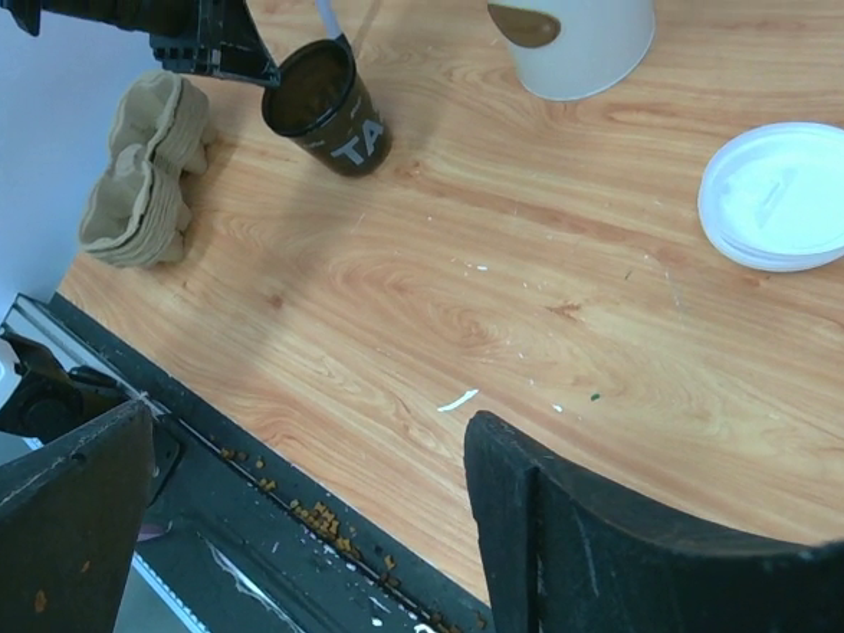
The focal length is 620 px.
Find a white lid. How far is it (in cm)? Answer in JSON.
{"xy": [797, 180], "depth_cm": 36.5}
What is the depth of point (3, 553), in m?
0.082
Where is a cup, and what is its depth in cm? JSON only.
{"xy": [318, 111], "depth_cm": 54.1}
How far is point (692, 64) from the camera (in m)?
0.444
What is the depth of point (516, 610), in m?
0.105
